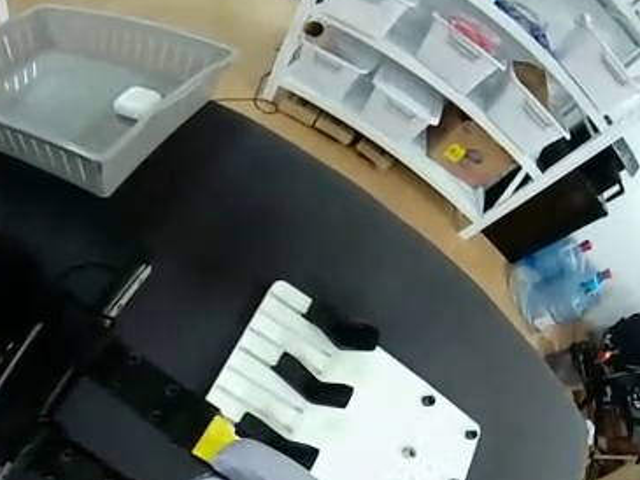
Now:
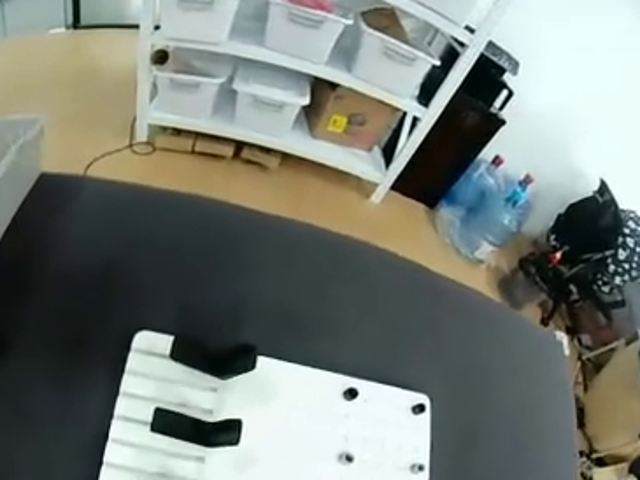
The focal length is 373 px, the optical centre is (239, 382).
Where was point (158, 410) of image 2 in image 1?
[286, 355]
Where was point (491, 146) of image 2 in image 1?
[586, 230]
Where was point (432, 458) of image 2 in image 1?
out of view
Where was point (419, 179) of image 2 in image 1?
[510, 233]
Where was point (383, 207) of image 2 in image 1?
[469, 245]
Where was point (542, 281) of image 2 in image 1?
[585, 372]
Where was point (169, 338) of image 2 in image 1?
[306, 298]
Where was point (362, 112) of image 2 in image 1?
[481, 152]
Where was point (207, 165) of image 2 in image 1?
[323, 144]
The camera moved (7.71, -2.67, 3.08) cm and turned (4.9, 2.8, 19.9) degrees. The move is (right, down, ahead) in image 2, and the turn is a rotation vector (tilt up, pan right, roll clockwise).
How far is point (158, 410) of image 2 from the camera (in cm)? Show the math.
In image 1: (286, 355)
Lens distortion: small
Without the rotation = (286, 355) rotated by (-4.9, -2.8, -19.9) degrees = (261, 375)
Disparity in x = 261 - 158 = 103 px
Pixels from centre = 261 - 239 = 22 px
Depth = (focal length × move right - pixels from centre × move ahead) / disparity = (373 × 7.71 - 22 × 3.08) / 103 = (2875.83 - 67.76) / 103 = 2808.07 / 103 = 27.3 cm
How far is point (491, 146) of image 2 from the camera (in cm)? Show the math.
In image 1: (586, 230)
Lens distortion: too large to triangulate
Depth by eye ≈ 130.8 cm
